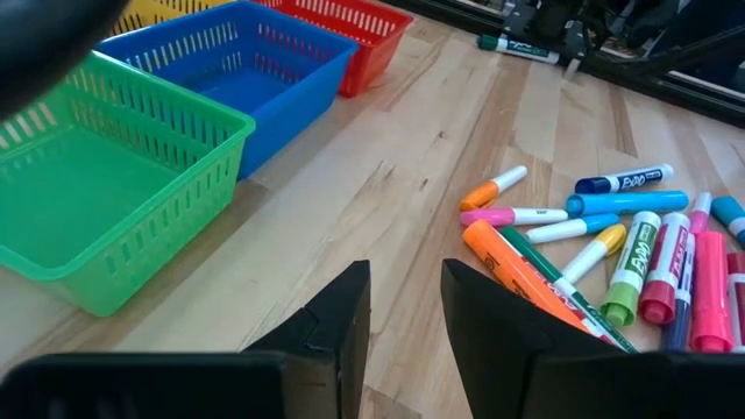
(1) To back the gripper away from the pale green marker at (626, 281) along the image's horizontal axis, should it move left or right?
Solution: Left
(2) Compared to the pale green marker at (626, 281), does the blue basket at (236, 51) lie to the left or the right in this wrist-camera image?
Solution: Left
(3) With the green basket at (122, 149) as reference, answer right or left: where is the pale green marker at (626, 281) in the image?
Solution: Right
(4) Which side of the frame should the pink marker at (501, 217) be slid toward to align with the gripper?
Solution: Left
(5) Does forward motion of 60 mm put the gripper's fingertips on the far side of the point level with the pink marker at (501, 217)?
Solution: Nope
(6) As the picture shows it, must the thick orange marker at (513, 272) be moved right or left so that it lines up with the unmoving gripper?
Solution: Left
